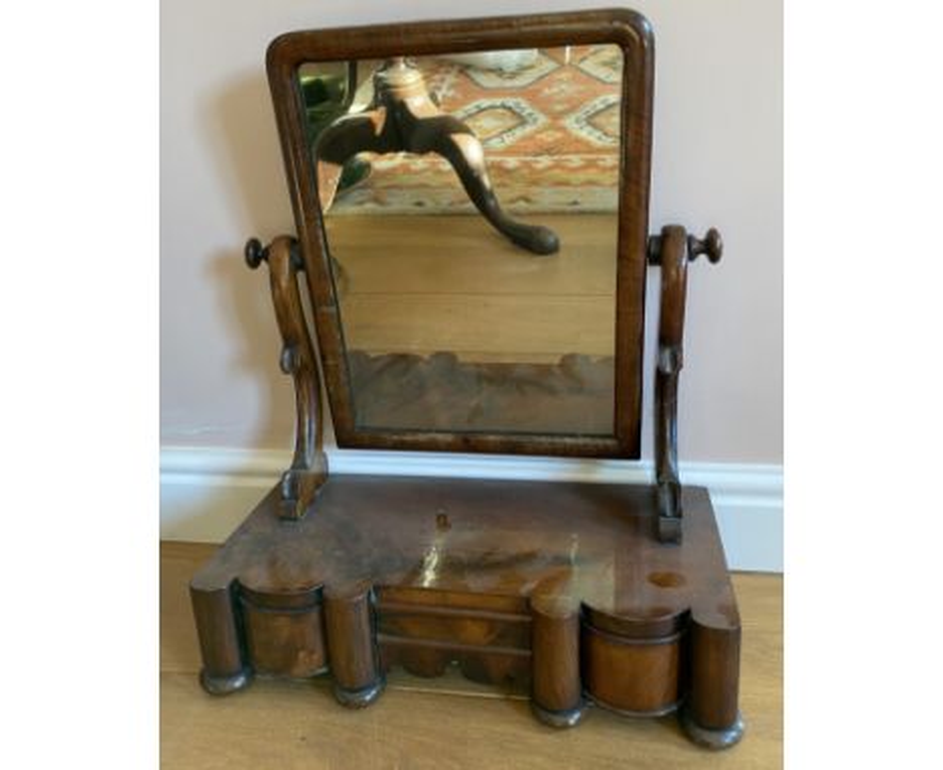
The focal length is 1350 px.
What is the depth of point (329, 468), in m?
1.603
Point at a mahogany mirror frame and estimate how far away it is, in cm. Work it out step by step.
Position in the image: (629, 206)
Endpoints: (436, 25), (536, 452)
Apparent size = √((536 - 436)² + (452 - 25)²) = 439 px
Real size ≈ 43.7 cm
Distance = focal length · real size / apparent size = 1350 · 43.7 / 439 = 134.4 cm
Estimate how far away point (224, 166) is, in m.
1.492
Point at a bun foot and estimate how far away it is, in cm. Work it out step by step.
Position in the image: (710, 734)
Endpoints: (682, 726), (742, 736)
Apparent size = √((742 - 682)² + (736 - 726)²) = 61 px
Real size ≈ 5.9 cm
Distance = focal length · real size / apparent size = 1350 · 5.9 / 61 = 130.6 cm
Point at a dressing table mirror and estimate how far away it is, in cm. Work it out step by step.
Position in the image: (476, 361)
Endpoints: (452, 23), (500, 682)
Apparent size = √((500 - 452)² + (682 - 23)²) = 661 px
Real size ≈ 67.6 cm
Distance = focal length · real size / apparent size = 1350 · 67.6 / 661 = 138.1 cm
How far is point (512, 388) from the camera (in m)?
1.473
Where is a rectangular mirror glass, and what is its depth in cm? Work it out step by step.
Position in the image: (472, 234)
Endpoints: (452, 57), (496, 432)
Apparent size = √((496 - 452)² + (432 - 57)²) = 378 px
Real size ≈ 39.1 cm
Distance = focal length · real size / apparent size = 1350 · 39.1 / 378 = 139.6 cm
